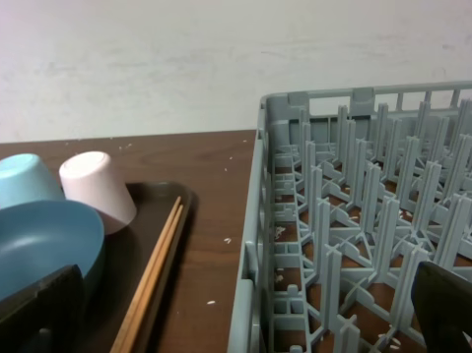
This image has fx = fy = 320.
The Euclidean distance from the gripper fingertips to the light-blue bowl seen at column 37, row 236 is 0.361 metres.
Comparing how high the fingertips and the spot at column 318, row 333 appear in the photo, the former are higher.
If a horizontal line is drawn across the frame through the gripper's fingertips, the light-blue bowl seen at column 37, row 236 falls above it.
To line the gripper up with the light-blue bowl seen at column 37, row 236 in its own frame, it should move 0.243 metres left and 0.143 metres down.
